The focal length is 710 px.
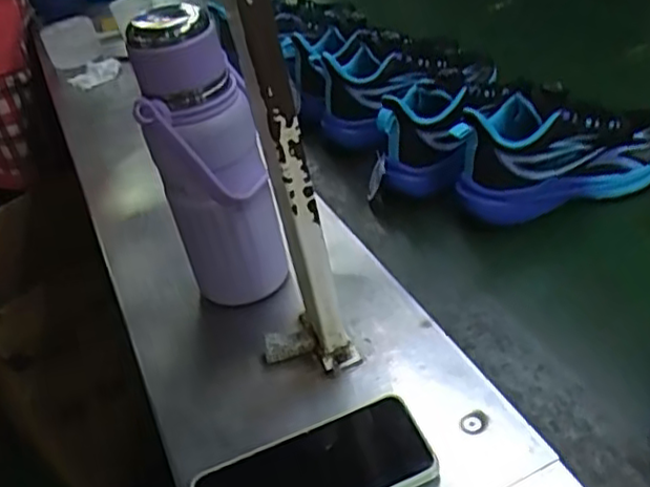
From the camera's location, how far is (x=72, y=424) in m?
1.193

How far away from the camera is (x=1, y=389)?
1.172m

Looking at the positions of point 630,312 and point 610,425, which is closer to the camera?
point 610,425

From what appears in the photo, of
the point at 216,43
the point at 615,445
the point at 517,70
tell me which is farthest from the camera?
the point at 517,70

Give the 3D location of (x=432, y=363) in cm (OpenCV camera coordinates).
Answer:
(8.5, 9.5, 56.1)

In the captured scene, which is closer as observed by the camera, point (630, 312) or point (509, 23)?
point (630, 312)

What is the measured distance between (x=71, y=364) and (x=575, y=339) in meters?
0.845

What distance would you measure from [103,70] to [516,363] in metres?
0.842

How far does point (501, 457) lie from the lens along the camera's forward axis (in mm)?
481

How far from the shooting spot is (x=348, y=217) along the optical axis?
31.53 inches

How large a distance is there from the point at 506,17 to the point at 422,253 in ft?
2.296

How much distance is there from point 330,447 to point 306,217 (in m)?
0.168

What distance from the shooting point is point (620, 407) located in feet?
1.690

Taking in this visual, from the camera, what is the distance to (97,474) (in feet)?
3.992

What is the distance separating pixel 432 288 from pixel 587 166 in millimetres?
199

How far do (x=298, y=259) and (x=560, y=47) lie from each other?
0.987 metres

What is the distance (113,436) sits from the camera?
3.947ft

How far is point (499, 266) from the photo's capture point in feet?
2.244

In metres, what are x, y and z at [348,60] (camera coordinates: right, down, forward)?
(0.030, -0.239, 0.925)

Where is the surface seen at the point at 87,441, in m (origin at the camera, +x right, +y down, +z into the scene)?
(-0.400, 0.334, 1.203)

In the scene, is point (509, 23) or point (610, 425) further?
point (509, 23)

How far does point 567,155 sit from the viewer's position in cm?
69.1

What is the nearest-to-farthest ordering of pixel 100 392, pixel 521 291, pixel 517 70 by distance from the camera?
pixel 521 291 → pixel 100 392 → pixel 517 70
